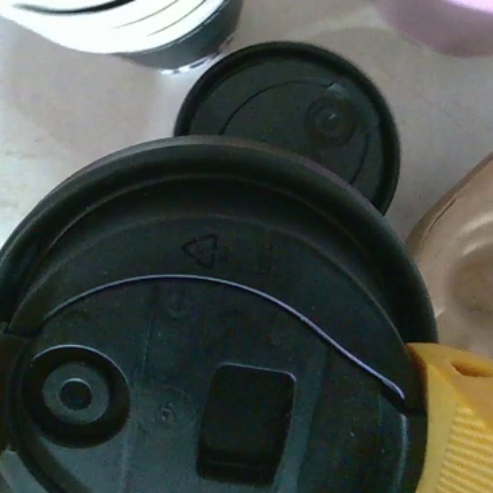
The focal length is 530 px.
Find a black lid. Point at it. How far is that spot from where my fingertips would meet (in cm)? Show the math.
Where the fingertips would meet: pixel (202, 379), depth ≈ 9.3 cm
Black lid: pixel (295, 97), depth ≈ 18.8 cm
Forward = object depth − fingertip depth = 18.8 − 9.3 = 9.5 cm
Right of the fingertips ≈ 3.4 cm
Down from the fingertips ≈ -6.4 cm
Total distance = √(forward² + right² + down²) = √(9.5² + 3.4² + (-6.4)²) = 11.9 cm
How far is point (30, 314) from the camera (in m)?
0.085
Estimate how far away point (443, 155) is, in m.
0.250
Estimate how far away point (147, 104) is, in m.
0.270
